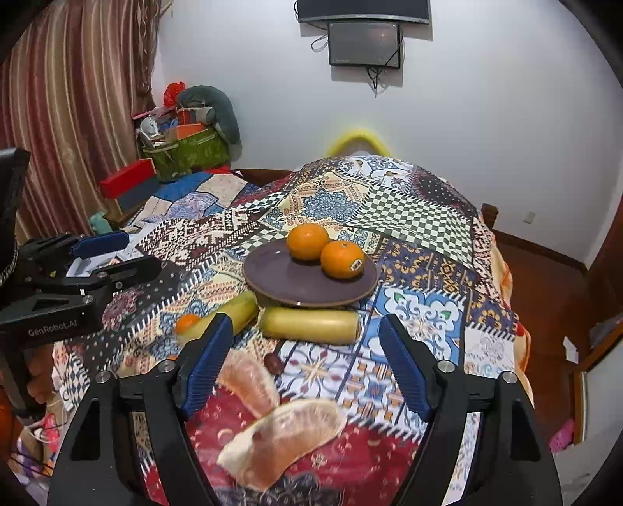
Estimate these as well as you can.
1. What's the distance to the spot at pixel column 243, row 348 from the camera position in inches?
10.2 inches
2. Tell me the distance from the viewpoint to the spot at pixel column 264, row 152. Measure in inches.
63.4 inches
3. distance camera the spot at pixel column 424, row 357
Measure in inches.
3.0 inches
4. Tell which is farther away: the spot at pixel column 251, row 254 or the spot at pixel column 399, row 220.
the spot at pixel column 399, row 220
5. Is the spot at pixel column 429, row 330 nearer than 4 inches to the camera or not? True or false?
false
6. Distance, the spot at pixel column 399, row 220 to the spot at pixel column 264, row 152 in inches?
55.2 inches
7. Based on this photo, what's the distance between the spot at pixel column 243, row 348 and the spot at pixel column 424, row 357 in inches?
8.9 inches
